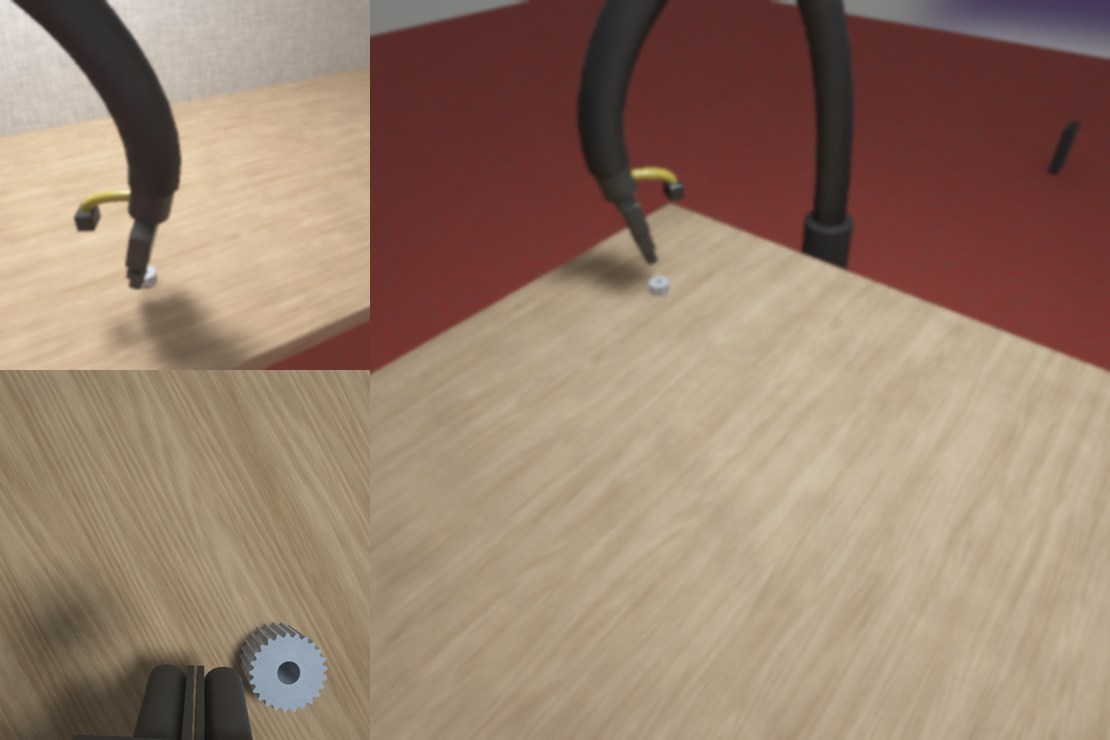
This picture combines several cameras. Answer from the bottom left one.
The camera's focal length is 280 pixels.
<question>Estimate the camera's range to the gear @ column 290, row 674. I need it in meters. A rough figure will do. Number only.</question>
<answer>0.12</answer>
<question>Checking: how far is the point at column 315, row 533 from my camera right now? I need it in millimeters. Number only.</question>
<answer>128</answer>
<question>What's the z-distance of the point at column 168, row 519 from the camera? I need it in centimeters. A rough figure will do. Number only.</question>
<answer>13</answer>
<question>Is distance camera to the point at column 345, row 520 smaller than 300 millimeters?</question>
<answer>yes</answer>
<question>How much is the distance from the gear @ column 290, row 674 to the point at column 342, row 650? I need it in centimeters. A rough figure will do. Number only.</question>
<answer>3</answer>
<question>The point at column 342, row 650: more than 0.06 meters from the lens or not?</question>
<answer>yes</answer>
